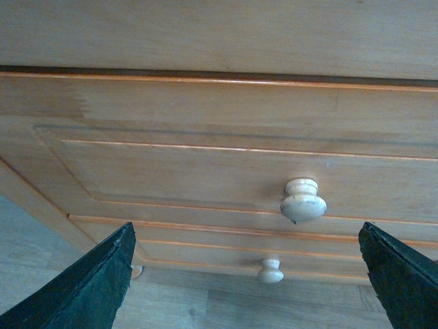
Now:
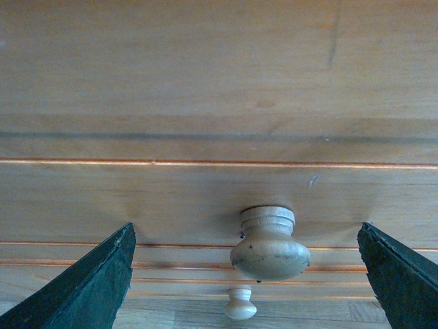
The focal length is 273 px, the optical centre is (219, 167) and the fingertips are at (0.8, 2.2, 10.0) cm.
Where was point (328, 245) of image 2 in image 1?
[337, 214]
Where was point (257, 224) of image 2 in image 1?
[296, 188]
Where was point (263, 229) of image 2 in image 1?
[299, 190]
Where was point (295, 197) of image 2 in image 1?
[318, 173]
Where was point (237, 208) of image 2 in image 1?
[284, 180]
